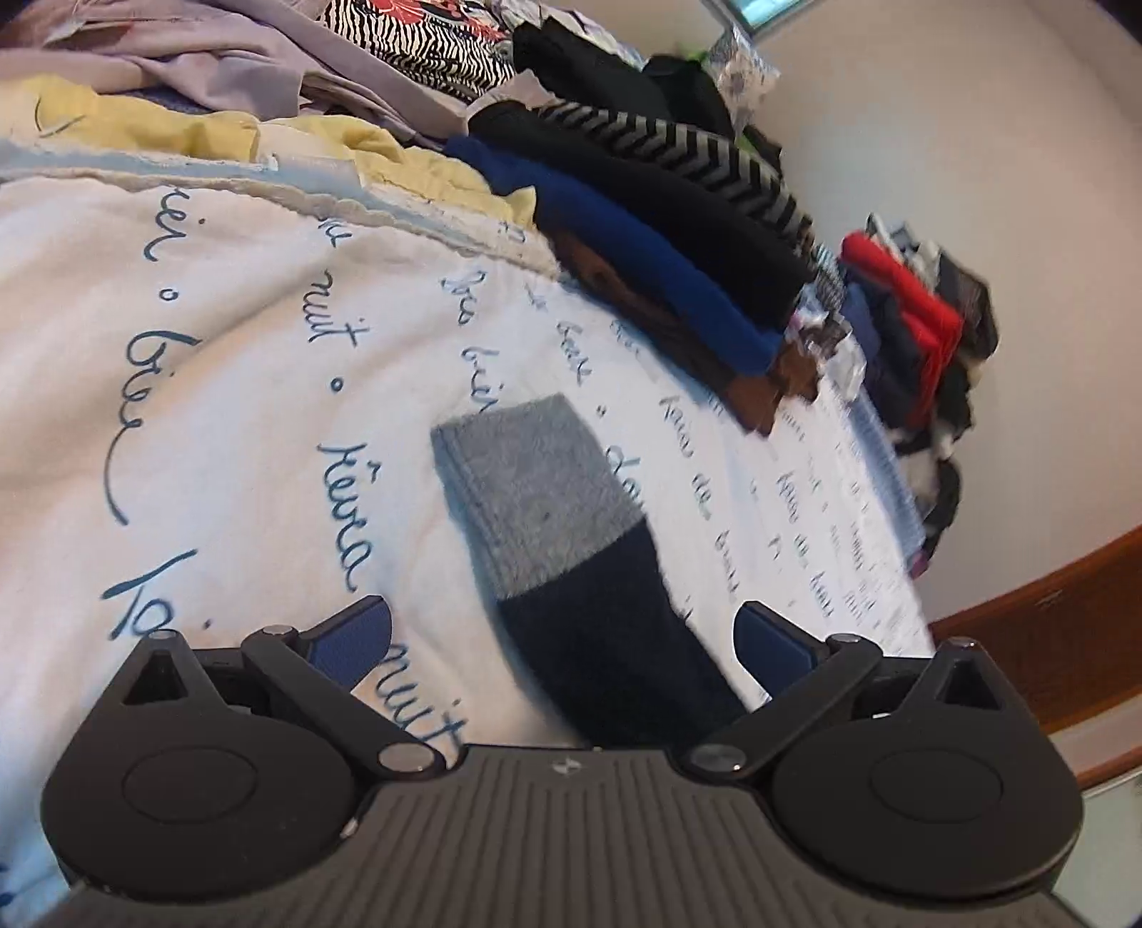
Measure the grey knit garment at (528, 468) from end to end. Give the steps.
Real span ≈ 7.1 cm
Opposite edges: (501, 410), (574, 566)
Span in the image = √((574 − 501)² + (566 − 410)²) = 172 px
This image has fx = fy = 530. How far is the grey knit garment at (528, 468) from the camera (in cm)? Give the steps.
Distance from the camera = focal length × real span ÷ span in the image = 530 × 7.1 ÷ 172 = 21.9 cm
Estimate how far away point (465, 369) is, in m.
0.221
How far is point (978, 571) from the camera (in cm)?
189.8
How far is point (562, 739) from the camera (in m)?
0.178
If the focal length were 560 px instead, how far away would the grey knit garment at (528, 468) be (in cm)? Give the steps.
Distance from the camera = focal length × real span ÷ span in the image = 560 × 7.1 ÷ 172 = 23.1 cm
